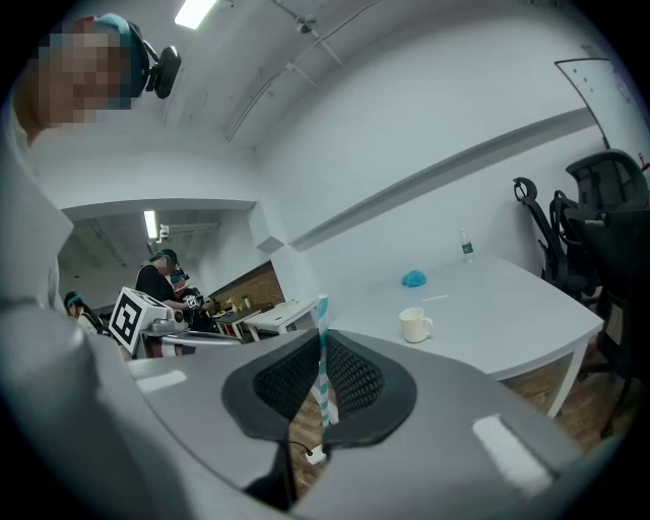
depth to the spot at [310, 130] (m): 1.39
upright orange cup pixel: Not in frame
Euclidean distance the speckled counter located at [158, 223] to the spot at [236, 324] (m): Not in the image
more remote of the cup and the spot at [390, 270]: spot at [390, 270]
